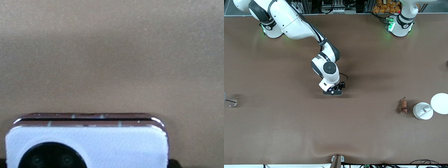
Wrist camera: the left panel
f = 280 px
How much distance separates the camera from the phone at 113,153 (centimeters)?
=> about 12.7cm
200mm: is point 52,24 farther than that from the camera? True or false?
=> false
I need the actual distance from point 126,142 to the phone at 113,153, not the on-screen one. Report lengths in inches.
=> about 0.3in
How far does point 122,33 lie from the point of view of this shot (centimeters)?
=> about 12.6cm
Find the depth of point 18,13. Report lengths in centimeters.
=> about 12.4cm
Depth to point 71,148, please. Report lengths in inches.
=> about 4.9in
